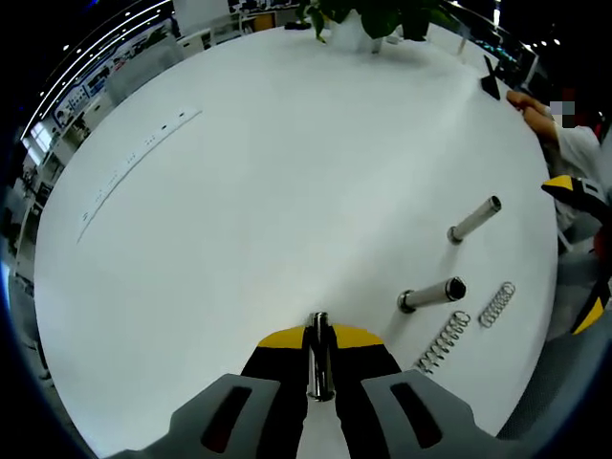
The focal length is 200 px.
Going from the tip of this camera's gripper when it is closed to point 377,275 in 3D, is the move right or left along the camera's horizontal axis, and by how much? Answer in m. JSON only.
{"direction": "right", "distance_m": 0.044}

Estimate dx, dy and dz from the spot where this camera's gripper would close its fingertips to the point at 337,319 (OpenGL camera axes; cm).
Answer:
(1.3, -0.3, -1.7)

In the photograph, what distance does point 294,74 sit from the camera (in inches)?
11.05

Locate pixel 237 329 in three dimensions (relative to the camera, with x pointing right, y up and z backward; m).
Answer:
(-0.056, -0.071, -0.128)

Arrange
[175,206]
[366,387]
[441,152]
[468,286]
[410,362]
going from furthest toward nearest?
[441,152]
[175,206]
[468,286]
[410,362]
[366,387]

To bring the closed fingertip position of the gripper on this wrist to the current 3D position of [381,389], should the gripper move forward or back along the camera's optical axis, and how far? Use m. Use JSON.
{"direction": "back", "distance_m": 0.065}

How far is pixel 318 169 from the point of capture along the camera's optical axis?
185 mm

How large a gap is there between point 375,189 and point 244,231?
0.120 meters

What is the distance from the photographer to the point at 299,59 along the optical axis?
31.9 cm

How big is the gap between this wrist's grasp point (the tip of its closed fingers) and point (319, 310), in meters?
0.020

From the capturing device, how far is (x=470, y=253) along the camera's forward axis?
0.151 m

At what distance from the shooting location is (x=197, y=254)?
0.494ft

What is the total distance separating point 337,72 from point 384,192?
0.923ft

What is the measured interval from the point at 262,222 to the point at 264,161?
0.225 ft

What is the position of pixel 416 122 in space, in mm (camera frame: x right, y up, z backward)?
(141, 151, -225)

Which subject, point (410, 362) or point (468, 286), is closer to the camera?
point (410, 362)

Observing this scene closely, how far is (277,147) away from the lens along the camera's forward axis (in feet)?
0.648

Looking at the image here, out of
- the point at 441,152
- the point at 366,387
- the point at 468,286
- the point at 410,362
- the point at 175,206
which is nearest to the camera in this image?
the point at 366,387

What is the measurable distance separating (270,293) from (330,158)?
0.136m

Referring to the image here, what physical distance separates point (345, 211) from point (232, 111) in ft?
0.712

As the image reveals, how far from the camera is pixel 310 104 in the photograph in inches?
9.15

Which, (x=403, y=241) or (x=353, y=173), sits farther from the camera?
(x=353, y=173)

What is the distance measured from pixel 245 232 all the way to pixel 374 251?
0.104 m

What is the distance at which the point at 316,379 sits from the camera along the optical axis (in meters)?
0.104

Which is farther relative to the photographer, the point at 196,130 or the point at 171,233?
the point at 196,130

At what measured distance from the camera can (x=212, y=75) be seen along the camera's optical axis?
31.1cm

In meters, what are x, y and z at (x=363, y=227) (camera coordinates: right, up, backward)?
(0.040, 0.004, -0.162)
